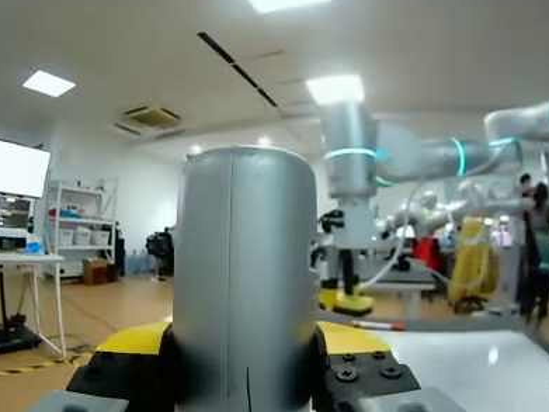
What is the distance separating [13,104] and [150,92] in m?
2.308

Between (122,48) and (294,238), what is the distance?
119.38 inches

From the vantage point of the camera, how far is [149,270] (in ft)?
17.163

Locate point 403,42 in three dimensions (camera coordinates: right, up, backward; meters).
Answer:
(1.222, 1.474, -2.255)

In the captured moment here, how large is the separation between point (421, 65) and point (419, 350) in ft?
9.710

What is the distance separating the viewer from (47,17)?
5.151 ft

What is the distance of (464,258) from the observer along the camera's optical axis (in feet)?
9.724

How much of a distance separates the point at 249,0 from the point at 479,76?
8.472 feet

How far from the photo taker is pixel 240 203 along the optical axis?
3.22 inches

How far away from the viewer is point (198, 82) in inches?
122.39

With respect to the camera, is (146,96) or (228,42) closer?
(228,42)

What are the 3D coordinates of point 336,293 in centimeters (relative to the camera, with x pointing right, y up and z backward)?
(11.8, -16.4, -53.6)

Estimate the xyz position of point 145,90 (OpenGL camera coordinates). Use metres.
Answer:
(-1.563, 1.415, -3.201)

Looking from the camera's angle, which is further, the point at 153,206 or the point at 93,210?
the point at 153,206

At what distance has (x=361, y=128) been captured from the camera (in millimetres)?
523

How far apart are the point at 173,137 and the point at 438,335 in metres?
4.982

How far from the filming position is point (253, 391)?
0.074m

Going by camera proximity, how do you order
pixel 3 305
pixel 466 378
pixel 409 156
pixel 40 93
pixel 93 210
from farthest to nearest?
pixel 93 210, pixel 40 93, pixel 3 305, pixel 409 156, pixel 466 378

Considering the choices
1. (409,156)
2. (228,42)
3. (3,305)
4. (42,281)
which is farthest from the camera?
(42,281)

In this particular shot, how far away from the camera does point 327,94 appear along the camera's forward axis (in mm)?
3381

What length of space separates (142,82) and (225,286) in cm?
356.7

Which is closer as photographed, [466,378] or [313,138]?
[466,378]

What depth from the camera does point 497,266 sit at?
9.116 feet
